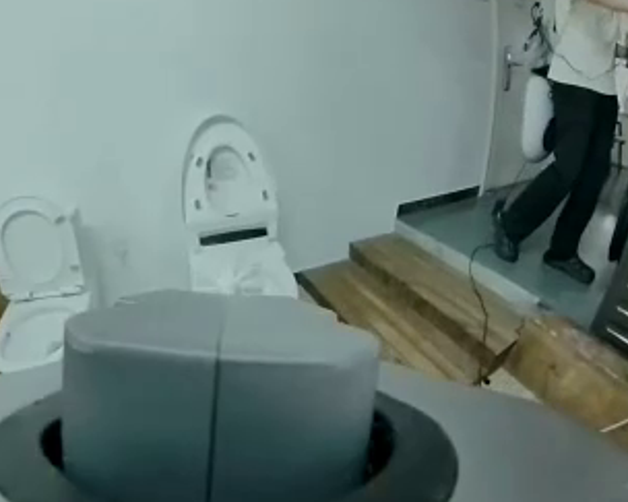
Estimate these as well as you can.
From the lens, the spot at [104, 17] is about 84 centimeters away.
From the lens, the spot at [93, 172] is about 110 centimeters away.
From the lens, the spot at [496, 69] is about 205 centimeters away.
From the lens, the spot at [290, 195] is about 164 centimeters away.
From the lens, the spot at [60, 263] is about 97 centimeters away.
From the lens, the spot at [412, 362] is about 133 centimeters away.
